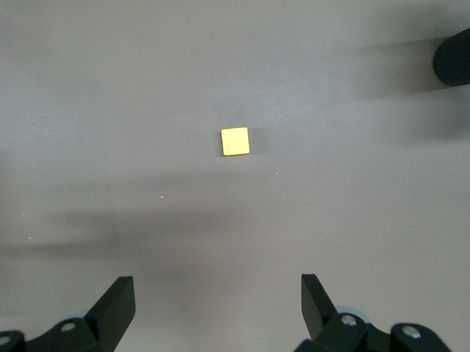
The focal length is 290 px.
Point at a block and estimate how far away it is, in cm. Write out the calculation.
Position in the image: (236, 143)
Opposite edges: (234, 128), (236, 154)
Size in the image = √((236 − 234)² + (154 − 128)²) = 26 px
True size ≈ 4.8 cm
Depth = focal length × true size ÷ size in the image = 290 × 4.8 ÷ 26 = 53.5 cm
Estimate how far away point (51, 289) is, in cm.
63.8
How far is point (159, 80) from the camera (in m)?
0.568
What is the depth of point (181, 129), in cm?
58.0
